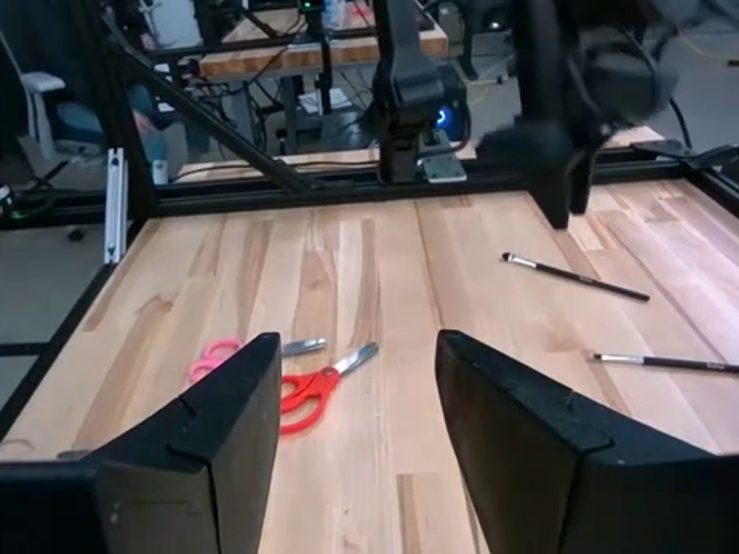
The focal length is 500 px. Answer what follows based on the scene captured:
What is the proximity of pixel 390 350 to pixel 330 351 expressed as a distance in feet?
0.18

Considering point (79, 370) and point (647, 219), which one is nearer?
point (79, 370)

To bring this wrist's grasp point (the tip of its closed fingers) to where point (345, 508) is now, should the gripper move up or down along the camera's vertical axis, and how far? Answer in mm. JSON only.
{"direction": "down", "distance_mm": 136}

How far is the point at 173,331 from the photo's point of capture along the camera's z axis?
484mm

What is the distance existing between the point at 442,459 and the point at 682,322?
0.851 ft

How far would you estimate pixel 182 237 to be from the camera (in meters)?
0.64

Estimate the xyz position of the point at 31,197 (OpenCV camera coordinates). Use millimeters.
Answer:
(-516, -121, 714)

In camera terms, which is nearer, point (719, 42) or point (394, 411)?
point (394, 411)

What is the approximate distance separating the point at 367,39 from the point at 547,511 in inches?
65.61

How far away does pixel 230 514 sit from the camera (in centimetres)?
6.6

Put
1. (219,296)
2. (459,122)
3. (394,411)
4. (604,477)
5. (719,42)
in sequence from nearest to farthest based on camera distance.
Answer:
1. (604,477)
2. (394,411)
3. (219,296)
4. (459,122)
5. (719,42)

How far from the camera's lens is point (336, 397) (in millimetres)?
409

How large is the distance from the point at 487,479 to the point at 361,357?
13.84 inches

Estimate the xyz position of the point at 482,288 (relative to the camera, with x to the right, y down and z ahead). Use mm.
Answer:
(112, 11, 518)

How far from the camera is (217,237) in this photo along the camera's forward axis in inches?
24.79

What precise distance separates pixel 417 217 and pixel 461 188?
0.272 feet

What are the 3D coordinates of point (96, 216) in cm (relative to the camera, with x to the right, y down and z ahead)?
(-39.1, -8.7, 68.1)

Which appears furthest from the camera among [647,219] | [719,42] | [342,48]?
[719,42]

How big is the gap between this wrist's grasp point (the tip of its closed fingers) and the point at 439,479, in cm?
27.2

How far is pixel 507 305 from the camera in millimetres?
494

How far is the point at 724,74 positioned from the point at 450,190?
13.029ft

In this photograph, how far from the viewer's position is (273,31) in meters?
1.67

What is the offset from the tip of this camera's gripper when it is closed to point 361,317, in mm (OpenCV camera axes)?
(-9, 21, 379)

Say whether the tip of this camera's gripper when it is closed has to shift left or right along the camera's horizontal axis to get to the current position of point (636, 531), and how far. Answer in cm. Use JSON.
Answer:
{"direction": "right", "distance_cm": 2.9}

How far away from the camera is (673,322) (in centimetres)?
46.4

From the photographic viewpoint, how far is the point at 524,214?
630mm

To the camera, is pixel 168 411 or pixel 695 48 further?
pixel 695 48
